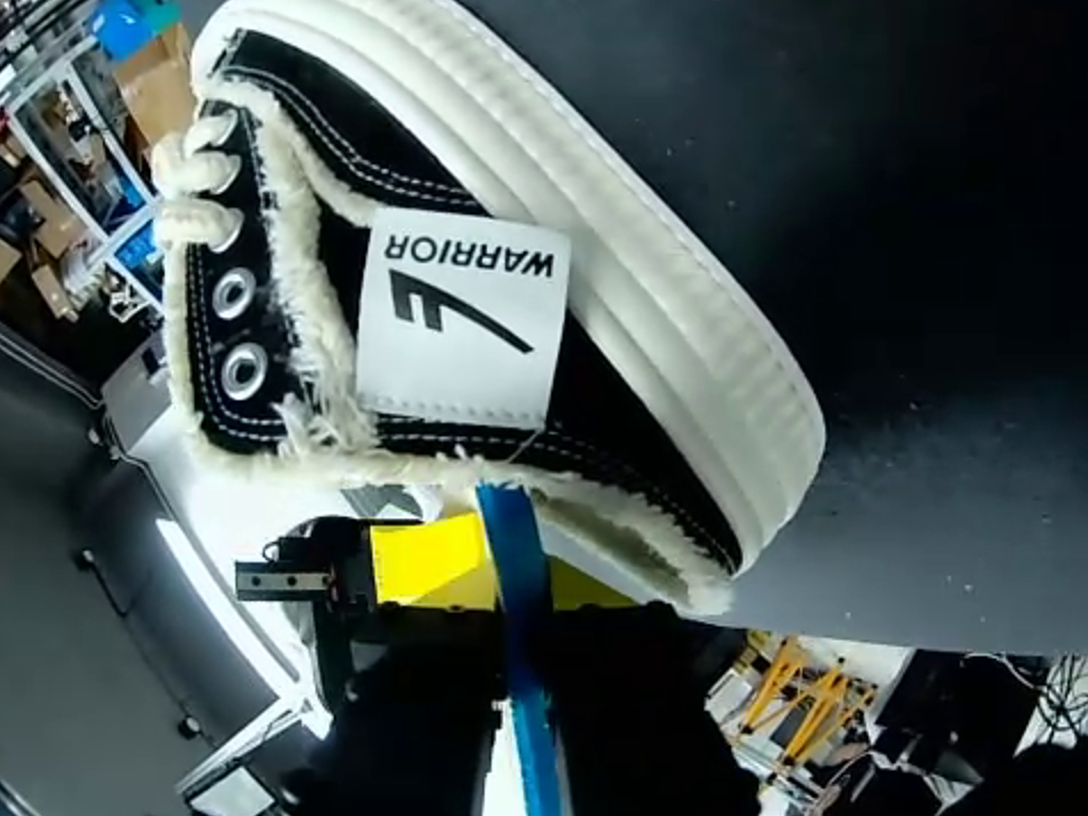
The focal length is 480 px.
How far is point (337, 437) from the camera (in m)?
0.08
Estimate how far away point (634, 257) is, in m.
0.09
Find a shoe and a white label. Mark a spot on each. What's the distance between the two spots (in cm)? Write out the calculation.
Shoe: at (355, 92), depth ≈ 9.2 cm
White label: at (462, 321), depth ≈ 8.0 cm
Offset across the image ≈ 6.2 cm
Depth offset = 9.2 − 8.0 = 1.2 cm
Distance = √(offset across the image² + depth offset²) = √(6.2² + 1.2²) = 6.3 cm
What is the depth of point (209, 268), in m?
0.09
